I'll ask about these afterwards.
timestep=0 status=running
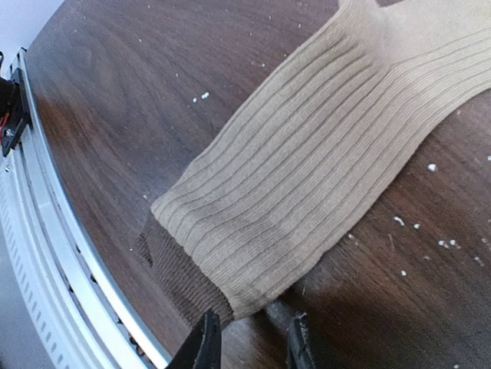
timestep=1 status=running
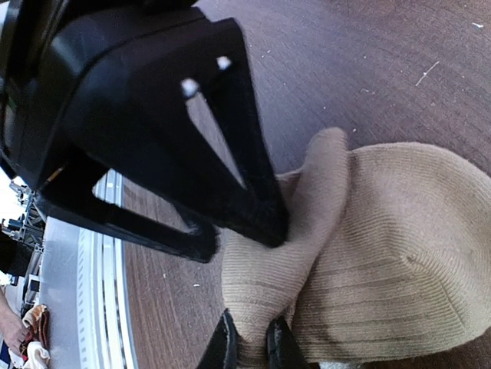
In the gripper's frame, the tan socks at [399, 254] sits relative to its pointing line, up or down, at 0.038 m up.
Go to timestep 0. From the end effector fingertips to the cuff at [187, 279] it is 0.044 m.
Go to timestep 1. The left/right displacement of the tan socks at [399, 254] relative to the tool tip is 0.046 m to the right.
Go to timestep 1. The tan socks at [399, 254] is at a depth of 0.071 m.
